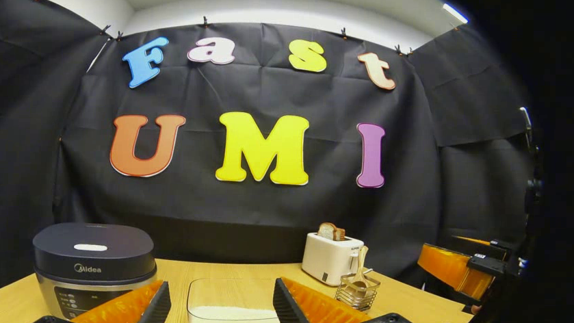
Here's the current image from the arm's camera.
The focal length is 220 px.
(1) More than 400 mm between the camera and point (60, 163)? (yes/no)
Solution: Yes.
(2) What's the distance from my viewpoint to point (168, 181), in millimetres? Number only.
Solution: 673
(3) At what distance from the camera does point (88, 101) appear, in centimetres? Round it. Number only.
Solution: 64
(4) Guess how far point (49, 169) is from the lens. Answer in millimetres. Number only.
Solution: 479
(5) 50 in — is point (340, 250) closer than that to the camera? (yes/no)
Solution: Yes.
